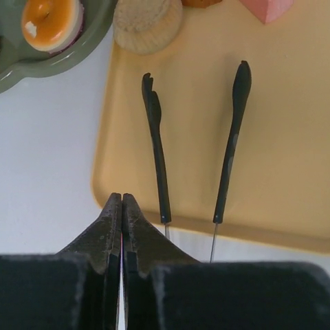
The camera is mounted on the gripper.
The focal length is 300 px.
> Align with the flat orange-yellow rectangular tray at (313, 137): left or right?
right
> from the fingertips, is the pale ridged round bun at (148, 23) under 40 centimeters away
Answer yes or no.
Yes.
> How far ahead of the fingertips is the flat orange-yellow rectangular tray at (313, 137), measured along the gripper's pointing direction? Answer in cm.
7.9
